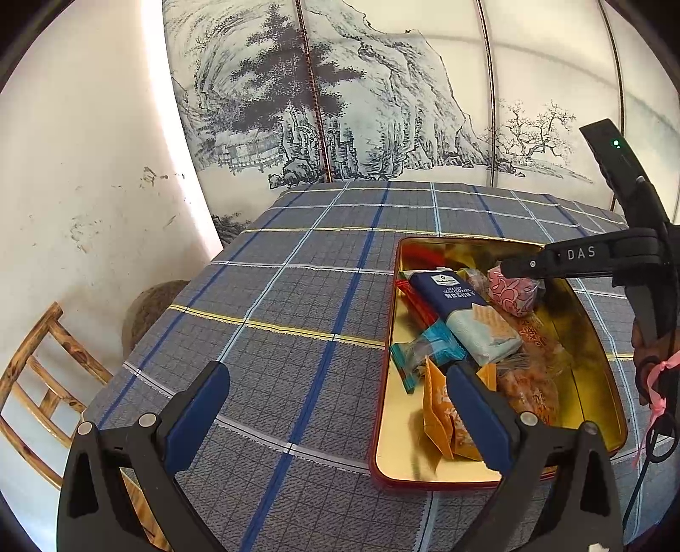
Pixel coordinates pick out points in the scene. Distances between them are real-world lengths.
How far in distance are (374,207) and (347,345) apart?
1.073 feet

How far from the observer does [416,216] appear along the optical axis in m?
0.429

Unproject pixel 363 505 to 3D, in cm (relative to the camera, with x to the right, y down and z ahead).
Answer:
(1.6, 13.7, 12.3)

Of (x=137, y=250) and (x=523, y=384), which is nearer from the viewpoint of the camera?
(x=523, y=384)

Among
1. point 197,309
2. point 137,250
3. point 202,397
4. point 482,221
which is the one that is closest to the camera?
point 202,397

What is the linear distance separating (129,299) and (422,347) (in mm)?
889

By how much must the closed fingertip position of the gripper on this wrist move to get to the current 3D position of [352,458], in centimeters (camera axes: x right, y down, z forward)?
(1.0, 8.1, 2.1)

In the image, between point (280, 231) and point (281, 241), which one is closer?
point (281, 241)

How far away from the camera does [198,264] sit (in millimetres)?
959

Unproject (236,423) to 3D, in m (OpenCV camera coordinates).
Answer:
(-0.082, 0.109, 0.179)

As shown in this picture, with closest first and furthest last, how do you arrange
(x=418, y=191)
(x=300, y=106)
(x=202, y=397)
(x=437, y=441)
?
(x=202, y=397), (x=437, y=441), (x=418, y=191), (x=300, y=106)

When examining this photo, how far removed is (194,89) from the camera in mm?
574

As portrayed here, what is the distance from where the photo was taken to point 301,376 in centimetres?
21.2

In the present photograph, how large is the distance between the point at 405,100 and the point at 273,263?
0.576m

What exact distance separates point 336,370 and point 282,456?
0.086 metres

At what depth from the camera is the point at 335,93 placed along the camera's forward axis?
0.569m

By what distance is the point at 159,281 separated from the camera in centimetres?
78.1

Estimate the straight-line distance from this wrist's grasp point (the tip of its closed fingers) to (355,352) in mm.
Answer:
98

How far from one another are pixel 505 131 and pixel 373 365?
0.744 meters

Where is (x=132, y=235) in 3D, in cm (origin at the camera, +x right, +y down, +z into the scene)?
(-68.0, -17.7, 65.5)

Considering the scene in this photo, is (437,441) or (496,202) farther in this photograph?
(496,202)

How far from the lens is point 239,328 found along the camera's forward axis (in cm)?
26.8

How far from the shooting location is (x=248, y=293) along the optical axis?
1.036ft

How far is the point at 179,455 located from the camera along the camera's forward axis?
0.059 metres

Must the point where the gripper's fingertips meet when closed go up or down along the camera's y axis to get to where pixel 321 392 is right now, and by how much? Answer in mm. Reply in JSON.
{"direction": "down", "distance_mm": 48}

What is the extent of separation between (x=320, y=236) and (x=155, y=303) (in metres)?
0.681

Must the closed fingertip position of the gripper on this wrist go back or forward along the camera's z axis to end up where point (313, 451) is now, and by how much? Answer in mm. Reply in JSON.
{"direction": "forward", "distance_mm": 28}
